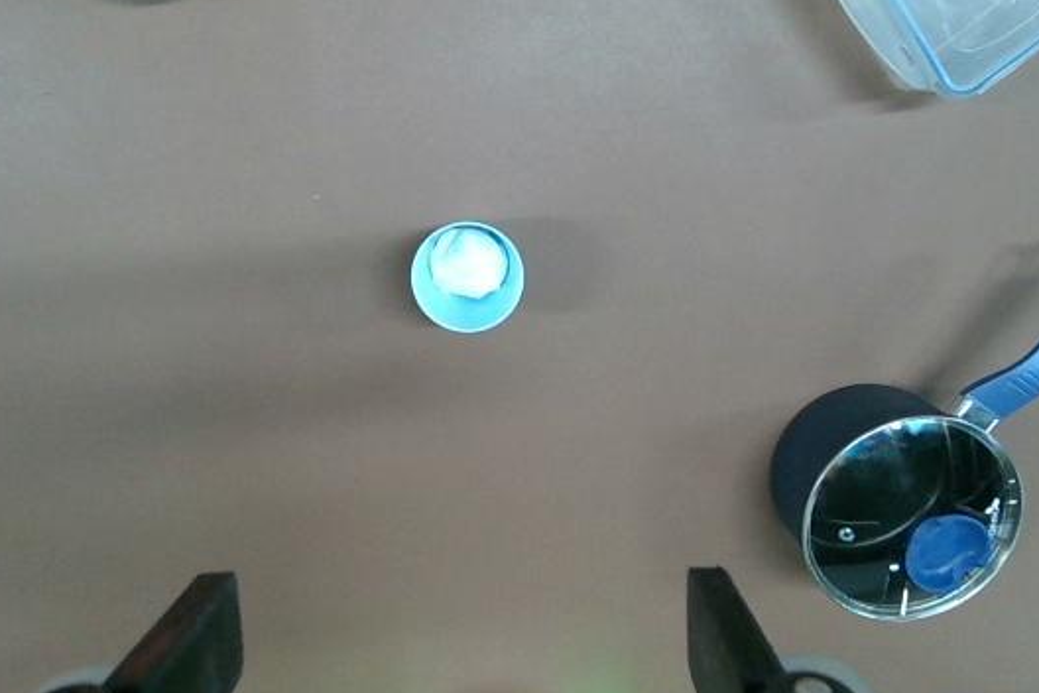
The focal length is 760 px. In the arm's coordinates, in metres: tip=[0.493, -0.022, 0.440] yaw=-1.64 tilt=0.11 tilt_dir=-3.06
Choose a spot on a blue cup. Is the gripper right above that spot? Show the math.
Blue cup: at (465, 268)
Where the gripper would land: (487, 252)
Offset right in the picture ~ -0.017 m
Offset up in the picture ~ -0.013 m
Picture right, in the arm's axes = (cos(yaw), sin(yaw)) = (cos(-1.64), sin(-1.64)) = (-0.069, -0.998)
Picture up, in the arm's axes = (-sin(yaw), cos(yaw)) = (0.998, -0.069)
Move = offset right * picture right + offset up * picture up = -0.017 * (-0.069, -0.998) + (-0.013) * (0.998, -0.069) = (-0.012, 0.018) m
Target = tip + move = (0.493, -0.022) + (-0.012, 0.018) = (0.481, -0.004) m
Distance to move = sqrt((-0.012)**2 + 0.018**2) = 0.022 m
Lined up (within 0.02 m)? 0.022 >= 0.02, so no
